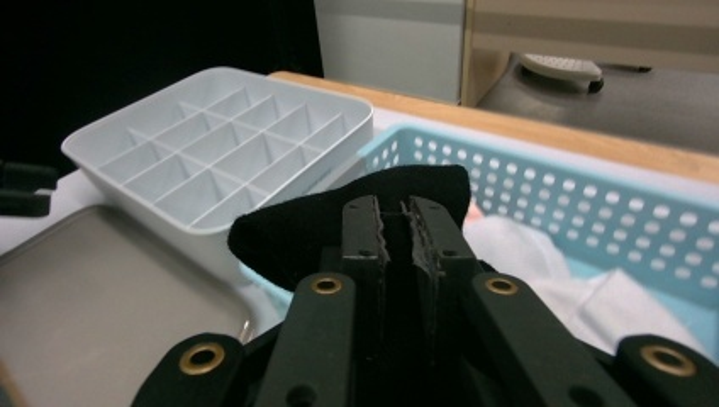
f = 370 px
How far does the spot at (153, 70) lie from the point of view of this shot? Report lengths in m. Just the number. 1.249
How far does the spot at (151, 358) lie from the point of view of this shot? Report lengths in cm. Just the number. 29.2
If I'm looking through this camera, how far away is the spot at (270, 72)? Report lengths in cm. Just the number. 164.5
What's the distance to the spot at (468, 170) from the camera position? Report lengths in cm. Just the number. 33.5
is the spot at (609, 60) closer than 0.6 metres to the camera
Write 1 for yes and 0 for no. 0
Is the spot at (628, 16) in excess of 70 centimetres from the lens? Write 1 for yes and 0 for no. 1
